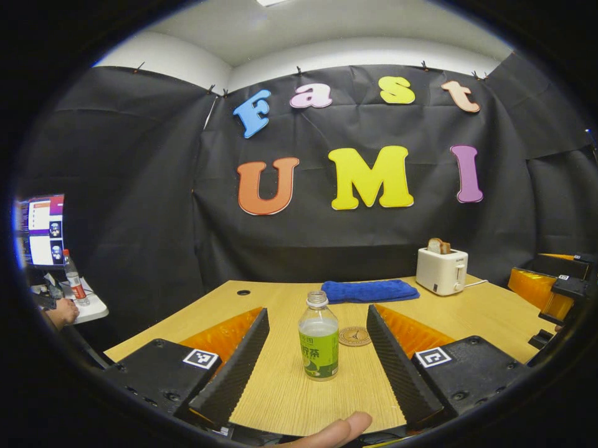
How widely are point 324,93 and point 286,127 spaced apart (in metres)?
0.302

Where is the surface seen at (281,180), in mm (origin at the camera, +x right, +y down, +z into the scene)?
(-74, -210, 821)

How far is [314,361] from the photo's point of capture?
208 mm

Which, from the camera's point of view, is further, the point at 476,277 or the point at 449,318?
the point at 476,277

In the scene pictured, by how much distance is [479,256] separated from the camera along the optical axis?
22.50 inches

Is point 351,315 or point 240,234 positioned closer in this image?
point 351,315

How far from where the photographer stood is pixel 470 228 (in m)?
0.600

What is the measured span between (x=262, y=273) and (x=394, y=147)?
2.693ft

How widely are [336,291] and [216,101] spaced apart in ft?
4.507

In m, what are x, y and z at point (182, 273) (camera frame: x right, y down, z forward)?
(-0.546, 0.253, 0.783)

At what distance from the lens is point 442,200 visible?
63.4 centimetres

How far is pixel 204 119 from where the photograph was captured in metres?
0.950

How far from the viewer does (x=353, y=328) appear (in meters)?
0.380

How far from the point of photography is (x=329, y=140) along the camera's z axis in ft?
2.529

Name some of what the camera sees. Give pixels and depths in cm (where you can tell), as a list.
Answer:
- white toaster [441,271]: 46.8 cm
- water bottle [319,336]
- folded blue towel [369,290]: 57.0 cm
- monitor [40,229]
- pale wooden table [479,311]
- coaster [354,336]: 34.2 cm

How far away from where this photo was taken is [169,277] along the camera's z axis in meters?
0.725

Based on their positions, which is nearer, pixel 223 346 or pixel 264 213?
pixel 223 346

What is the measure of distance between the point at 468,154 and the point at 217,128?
50.15 inches
